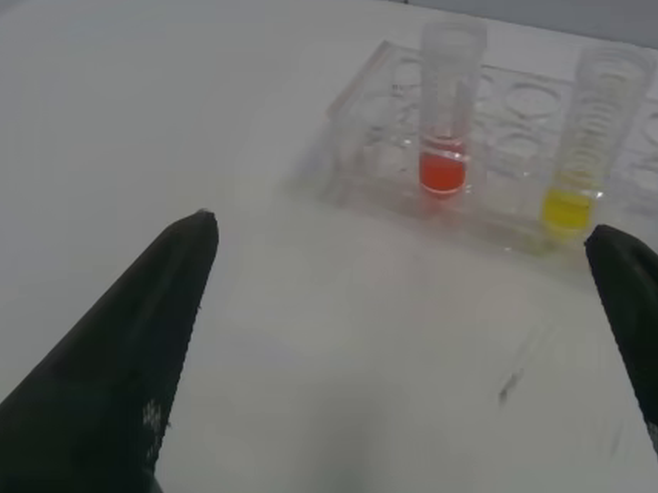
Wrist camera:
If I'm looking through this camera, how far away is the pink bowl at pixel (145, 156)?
This image doesn't seem to have a pink bowl in it.
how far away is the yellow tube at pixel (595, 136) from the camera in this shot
Roughly 22.7 centimetres.
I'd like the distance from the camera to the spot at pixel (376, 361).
The spot at pixel (376, 361) sits about 26.8 centimetres away.
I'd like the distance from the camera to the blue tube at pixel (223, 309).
I don't see a blue tube.
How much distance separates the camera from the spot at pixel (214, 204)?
Somewhere near 36.2 centimetres.
